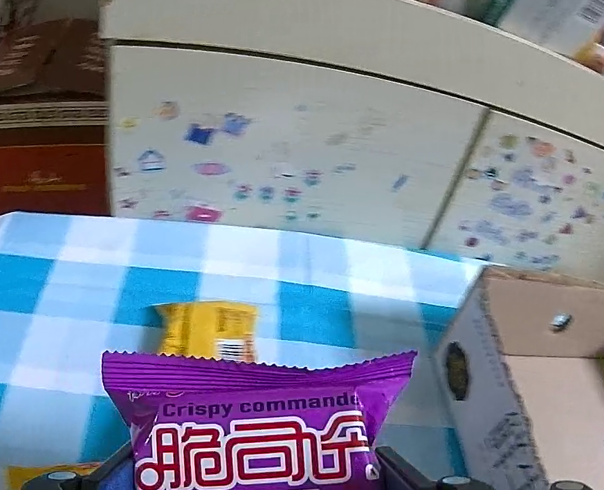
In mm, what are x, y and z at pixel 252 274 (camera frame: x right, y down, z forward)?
(-35, 21, 372)

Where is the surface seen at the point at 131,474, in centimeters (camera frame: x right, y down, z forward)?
(-4.2, 5.5, 11.1)

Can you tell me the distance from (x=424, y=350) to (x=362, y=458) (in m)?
0.25

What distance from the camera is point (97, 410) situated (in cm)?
26.4

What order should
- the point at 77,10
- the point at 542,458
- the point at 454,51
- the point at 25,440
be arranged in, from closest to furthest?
the point at 25,440, the point at 542,458, the point at 454,51, the point at 77,10

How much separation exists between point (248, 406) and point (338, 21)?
263 millimetres

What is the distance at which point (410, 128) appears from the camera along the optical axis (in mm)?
365

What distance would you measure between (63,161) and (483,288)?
1.531 ft

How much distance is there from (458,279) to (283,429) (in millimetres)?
336

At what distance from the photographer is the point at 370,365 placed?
0.460 ft

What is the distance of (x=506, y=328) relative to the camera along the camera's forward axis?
33.7cm

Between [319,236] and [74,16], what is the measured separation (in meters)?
0.58

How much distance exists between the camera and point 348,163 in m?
0.38

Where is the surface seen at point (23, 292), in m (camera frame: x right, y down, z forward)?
(-0.190, 0.027, 0.316)

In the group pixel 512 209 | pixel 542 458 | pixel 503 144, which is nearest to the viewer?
pixel 542 458

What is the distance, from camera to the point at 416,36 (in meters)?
0.32

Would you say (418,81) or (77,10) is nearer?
(418,81)

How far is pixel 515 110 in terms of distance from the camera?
0.36 metres

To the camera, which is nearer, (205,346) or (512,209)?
(205,346)

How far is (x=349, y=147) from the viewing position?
37.2 cm

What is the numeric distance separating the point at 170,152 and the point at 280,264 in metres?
0.12

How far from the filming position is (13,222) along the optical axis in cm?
36.5

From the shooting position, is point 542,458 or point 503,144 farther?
point 503,144
